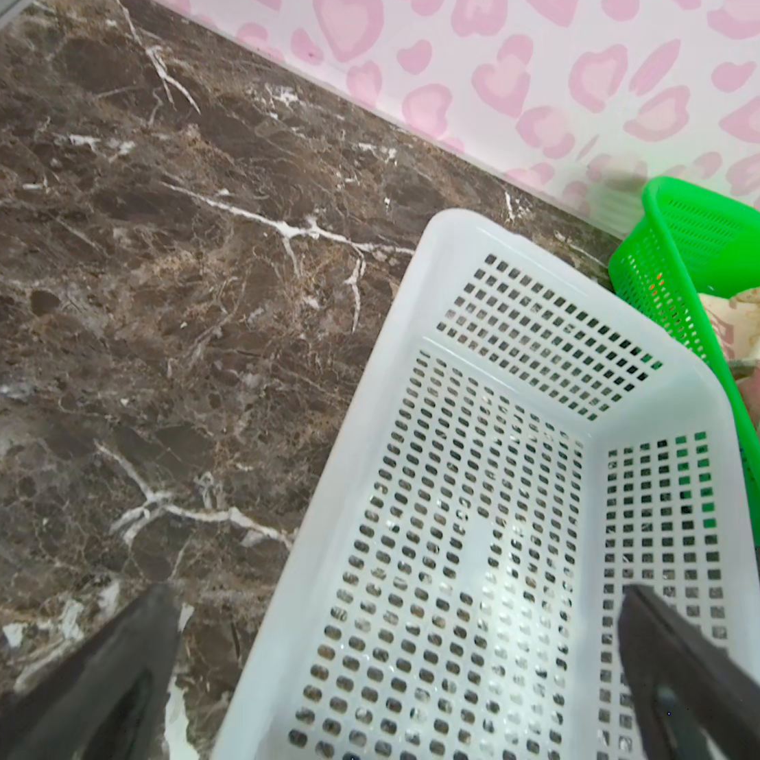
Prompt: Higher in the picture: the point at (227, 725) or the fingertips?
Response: the fingertips

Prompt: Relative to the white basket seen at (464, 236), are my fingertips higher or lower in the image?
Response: lower

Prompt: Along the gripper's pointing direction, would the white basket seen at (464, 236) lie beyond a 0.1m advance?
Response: yep

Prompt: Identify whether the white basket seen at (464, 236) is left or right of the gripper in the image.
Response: right

